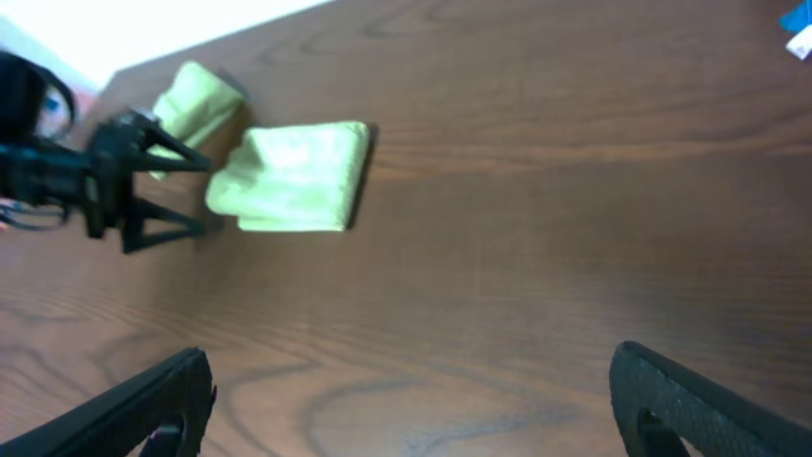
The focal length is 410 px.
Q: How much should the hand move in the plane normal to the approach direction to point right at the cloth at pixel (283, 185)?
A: Left: 122 mm; down: 64 mm.
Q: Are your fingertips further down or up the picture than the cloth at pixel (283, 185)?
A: Down.
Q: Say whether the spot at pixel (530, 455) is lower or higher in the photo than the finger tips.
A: Lower.
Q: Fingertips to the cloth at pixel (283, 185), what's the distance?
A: 351 mm.
